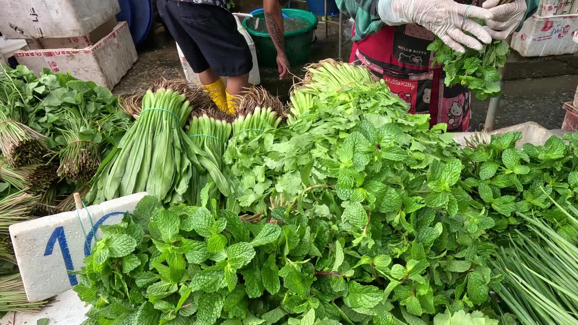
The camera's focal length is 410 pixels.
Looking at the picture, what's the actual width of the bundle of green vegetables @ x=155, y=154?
Best guess: 0.15 metres.

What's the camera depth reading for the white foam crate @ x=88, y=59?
Looks like 1.68 metres.

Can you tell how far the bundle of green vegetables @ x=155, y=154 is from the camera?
0.73 metres from the camera.

